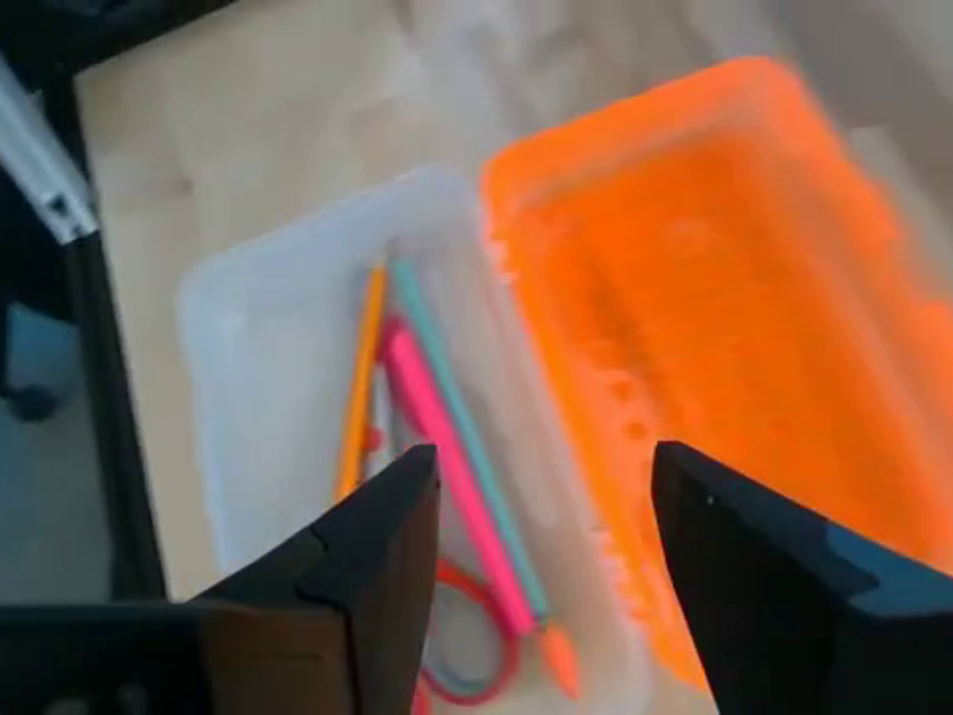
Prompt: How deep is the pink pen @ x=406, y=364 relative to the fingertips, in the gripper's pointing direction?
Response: Roughly 160 mm.

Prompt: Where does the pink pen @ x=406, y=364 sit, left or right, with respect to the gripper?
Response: Left!

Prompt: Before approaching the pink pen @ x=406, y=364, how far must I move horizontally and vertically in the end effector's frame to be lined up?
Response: Left by 48 mm, down by 42 mm.

